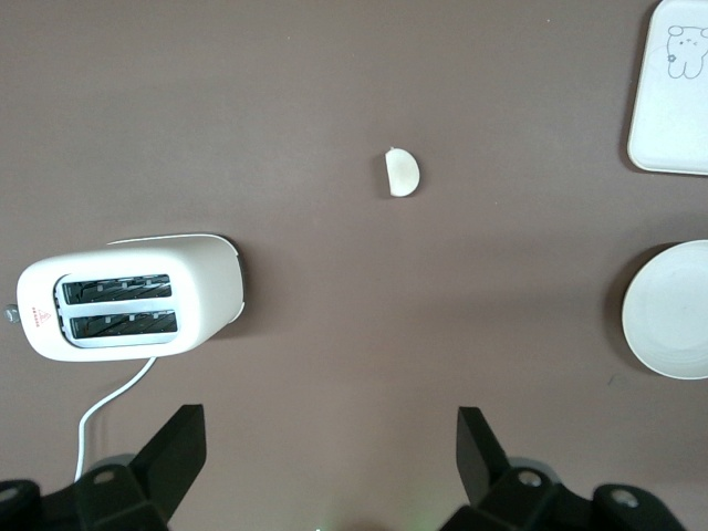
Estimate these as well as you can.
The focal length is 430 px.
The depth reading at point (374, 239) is 62 centimetres.
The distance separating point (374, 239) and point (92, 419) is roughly 54 centimetres.
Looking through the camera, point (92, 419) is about 69 centimetres away.
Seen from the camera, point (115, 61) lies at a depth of 59 centimetres.
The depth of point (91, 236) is 64 centimetres.
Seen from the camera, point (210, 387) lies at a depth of 67 centimetres.
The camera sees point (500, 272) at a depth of 62 centimetres.
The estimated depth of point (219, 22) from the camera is 58 centimetres.
